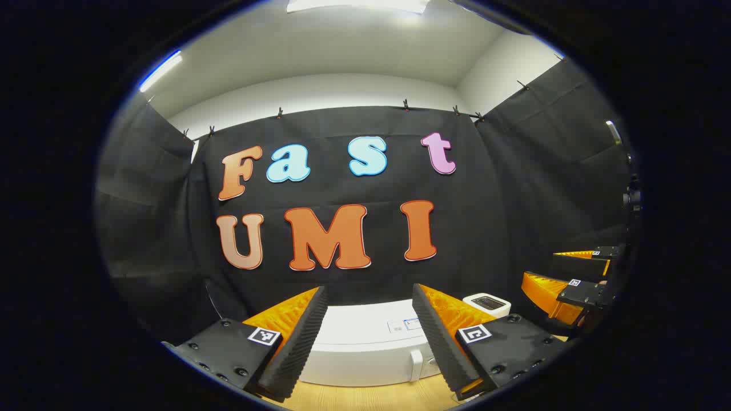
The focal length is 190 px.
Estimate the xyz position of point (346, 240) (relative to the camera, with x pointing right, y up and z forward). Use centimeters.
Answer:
(-7.9, -15.1, 73.9)

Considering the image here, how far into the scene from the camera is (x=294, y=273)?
72.0 cm

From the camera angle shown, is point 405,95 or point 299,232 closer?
point 299,232

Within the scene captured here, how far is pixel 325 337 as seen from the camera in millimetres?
422

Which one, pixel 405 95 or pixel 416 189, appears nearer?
pixel 416 189

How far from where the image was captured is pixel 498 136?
878mm

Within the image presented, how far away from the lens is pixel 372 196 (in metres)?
0.779

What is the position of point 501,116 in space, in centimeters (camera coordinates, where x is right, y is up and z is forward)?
(92.8, 71.0, 82.5)

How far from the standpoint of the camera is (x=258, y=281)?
0.709 meters

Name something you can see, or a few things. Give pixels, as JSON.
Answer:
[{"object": "microwave oven", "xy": [365, 351]}, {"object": "small white appliance", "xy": [486, 304]}, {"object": "tabletop", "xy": [365, 398]}]

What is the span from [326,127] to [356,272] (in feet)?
2.708

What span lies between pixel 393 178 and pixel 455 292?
2.248 ft

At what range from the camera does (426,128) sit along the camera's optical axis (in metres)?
0.894

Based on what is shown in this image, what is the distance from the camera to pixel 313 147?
0.836m

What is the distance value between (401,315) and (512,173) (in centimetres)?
96.1

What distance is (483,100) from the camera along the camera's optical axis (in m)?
1.394

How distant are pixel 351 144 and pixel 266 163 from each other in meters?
0.442
